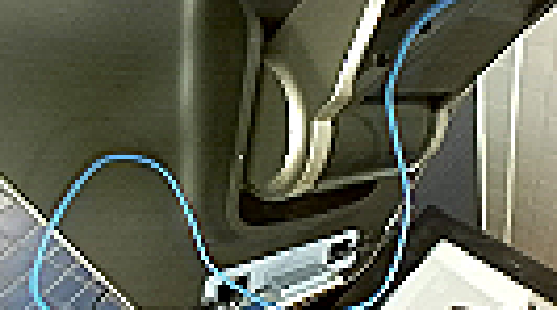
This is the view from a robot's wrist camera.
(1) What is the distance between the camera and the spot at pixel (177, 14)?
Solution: 275 millimeters.
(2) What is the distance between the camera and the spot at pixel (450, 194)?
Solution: 1502 millimeters.
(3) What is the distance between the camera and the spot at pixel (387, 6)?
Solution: 232 millimeters.
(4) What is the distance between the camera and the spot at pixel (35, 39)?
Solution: 227 millimeters.
